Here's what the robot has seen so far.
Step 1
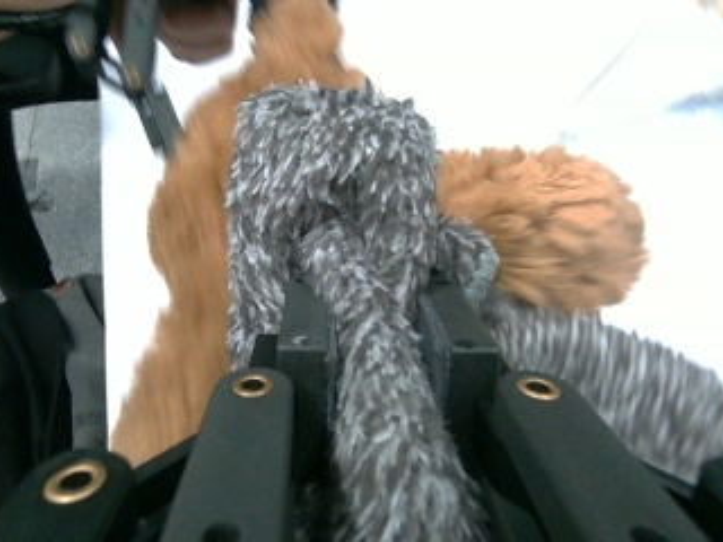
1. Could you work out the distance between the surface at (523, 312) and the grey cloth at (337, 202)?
0.057 m
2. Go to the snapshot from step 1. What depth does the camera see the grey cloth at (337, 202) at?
0.099 m
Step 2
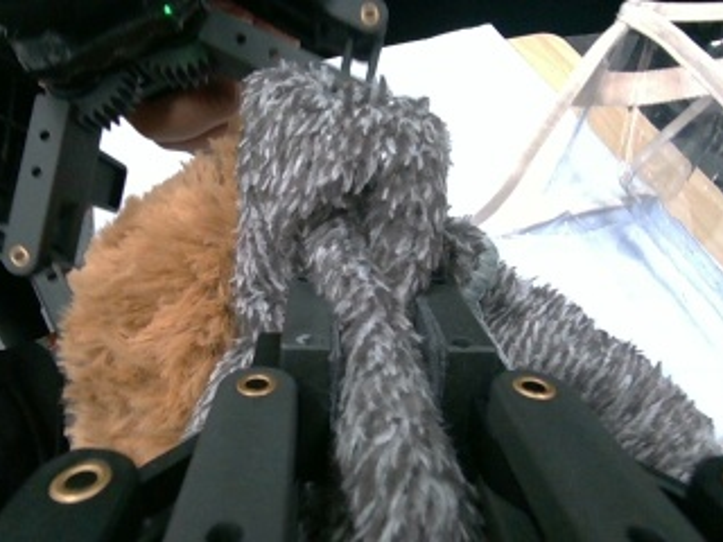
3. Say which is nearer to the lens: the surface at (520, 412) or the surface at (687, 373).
the surface at (520, 412)
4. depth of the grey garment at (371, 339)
0.079 m
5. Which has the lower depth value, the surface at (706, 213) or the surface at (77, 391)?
the surface at (77, 391)
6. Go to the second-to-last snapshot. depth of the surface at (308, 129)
0.104 m
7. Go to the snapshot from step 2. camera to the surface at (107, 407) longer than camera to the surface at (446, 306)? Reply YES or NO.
YES
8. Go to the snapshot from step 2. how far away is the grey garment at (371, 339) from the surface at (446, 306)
0.017 m
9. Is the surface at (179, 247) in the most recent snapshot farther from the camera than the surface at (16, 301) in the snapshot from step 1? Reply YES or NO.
NO
